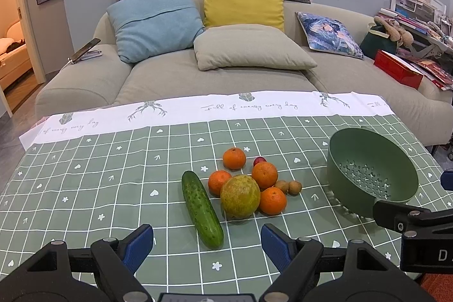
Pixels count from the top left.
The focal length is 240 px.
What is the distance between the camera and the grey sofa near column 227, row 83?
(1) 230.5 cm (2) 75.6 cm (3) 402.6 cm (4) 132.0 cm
(2) 75.6 cm
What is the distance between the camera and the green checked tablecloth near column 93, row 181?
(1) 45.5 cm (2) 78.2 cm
(1) 45.5 cm
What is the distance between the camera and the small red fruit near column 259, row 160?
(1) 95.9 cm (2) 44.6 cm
(2) 44.6 cm
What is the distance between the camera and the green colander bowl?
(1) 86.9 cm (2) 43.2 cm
(2) 43.2 cm
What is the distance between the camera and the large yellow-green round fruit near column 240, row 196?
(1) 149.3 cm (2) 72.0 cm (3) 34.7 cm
(3) 34.7 cm
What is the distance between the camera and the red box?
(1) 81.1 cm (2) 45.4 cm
(1) 81.1 cm
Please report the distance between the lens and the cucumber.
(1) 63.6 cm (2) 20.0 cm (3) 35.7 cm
(3) 35.7 cm
